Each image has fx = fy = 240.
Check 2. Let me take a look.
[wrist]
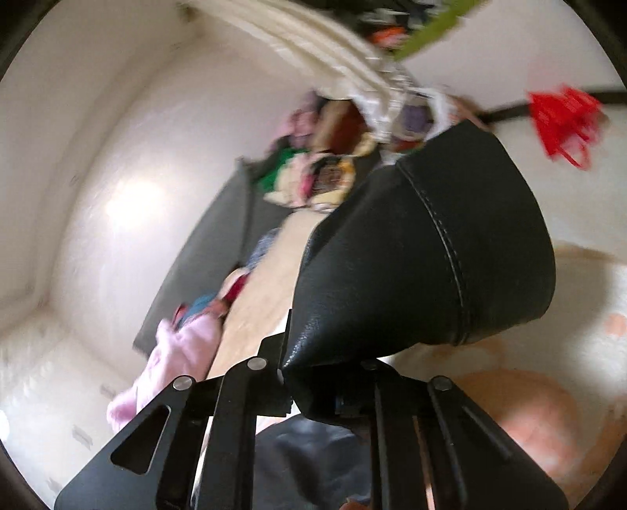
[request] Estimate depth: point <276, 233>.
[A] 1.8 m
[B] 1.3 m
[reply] A
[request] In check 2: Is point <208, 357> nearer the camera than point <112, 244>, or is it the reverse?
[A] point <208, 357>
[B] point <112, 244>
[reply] A
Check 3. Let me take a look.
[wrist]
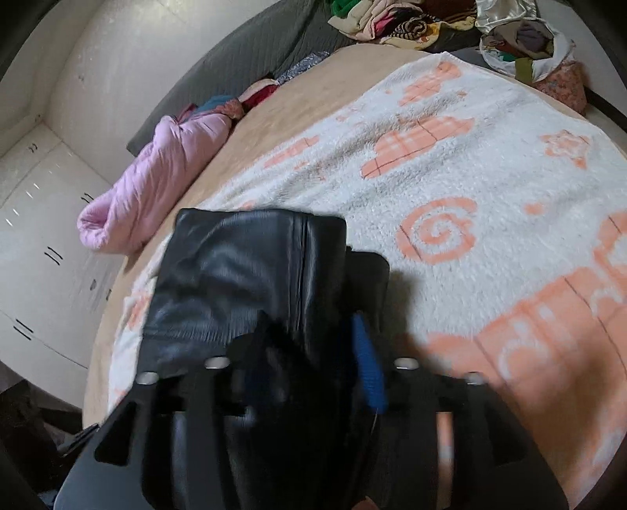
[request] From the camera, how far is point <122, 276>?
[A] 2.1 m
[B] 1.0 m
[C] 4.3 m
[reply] B
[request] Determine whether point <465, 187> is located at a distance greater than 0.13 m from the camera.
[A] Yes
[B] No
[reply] A
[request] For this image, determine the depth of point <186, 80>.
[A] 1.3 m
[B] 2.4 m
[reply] A
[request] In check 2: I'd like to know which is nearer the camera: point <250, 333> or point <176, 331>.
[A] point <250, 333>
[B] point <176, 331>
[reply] A
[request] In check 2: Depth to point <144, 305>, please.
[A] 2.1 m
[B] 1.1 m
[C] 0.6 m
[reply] A
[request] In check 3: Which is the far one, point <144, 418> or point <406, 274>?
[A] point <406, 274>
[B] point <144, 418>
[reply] A
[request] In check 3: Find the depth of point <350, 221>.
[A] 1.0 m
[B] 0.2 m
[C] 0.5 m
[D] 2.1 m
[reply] B
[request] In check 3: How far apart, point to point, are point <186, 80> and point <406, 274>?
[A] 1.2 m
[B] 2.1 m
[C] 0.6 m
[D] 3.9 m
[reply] B
